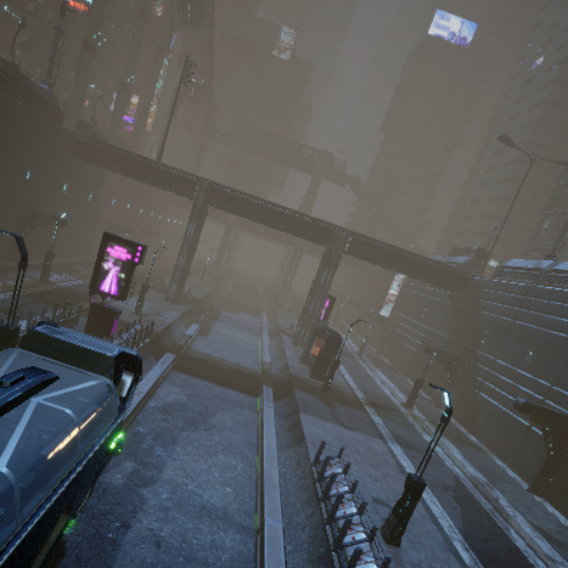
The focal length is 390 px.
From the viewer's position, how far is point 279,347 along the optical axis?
37.9 meters

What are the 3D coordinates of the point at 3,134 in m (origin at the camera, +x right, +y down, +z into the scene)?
(-19.60, -10.30, 26.55)

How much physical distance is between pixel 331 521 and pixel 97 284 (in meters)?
16.0

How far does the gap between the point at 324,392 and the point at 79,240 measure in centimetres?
3291

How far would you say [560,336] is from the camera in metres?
26.2

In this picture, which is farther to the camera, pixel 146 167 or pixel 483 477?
pixel 146 167

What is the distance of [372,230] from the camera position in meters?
83.6

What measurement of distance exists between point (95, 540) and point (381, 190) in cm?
8152

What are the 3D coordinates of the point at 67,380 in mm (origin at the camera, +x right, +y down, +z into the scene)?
(-4729, 2100, 7895)

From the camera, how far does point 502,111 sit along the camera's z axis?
79892 mm

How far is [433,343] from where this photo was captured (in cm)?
4071

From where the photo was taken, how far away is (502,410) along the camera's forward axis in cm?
2800

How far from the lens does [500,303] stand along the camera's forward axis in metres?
33.6

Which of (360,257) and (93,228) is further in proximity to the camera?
(93,228)

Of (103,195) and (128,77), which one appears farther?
(128,77)

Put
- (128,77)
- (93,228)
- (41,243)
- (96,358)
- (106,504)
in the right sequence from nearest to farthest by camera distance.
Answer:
(96,358) < (106,504) < (41,243) < (93,228) < (128,77)

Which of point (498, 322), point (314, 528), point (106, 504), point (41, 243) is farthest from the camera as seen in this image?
point (41, 243)

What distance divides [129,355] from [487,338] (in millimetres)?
31802

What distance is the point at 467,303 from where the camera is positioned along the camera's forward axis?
3774cm

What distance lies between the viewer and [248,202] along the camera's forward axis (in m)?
36.7

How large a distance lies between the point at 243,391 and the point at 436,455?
1209cm

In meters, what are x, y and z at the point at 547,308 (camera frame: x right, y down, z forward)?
(17.70, 1.86, 28.16)

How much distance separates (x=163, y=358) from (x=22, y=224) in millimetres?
18349
